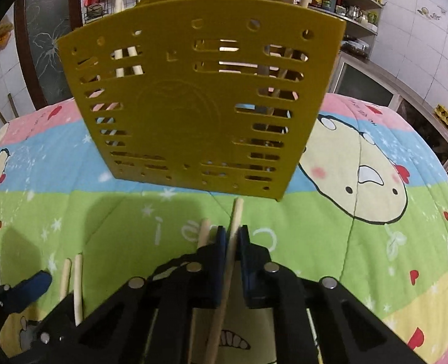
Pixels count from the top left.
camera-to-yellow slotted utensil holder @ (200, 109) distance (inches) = 3.6
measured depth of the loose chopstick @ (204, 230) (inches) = 4.8
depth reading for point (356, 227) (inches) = 4.7
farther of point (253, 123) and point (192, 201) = point (192, 201)
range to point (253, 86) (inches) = 3.1
